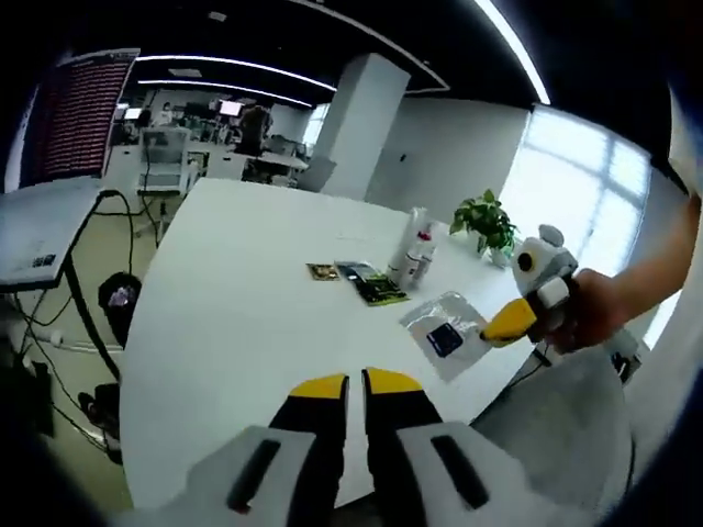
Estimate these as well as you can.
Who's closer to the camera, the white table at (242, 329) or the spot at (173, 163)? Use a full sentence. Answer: Weighing the white table at (242, 329) against the spot at (173, 163) for camera distance, the nearer is the white table at (242, 329).
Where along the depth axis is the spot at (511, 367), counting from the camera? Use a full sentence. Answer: In this image, the depth of the spot at (511, 367) is roughly 371 millimeters.
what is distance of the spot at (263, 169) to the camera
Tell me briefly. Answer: The depth of the spot at (263, 169) is 2538 millimeters.
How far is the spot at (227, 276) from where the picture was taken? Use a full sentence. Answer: Looking through the camera, the spot at (227, 276) is about 364 millimeters away.
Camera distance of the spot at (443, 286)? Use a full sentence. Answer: Seen from the camera, the spot at (443, 286) lies at a depth of 632 millimeters.
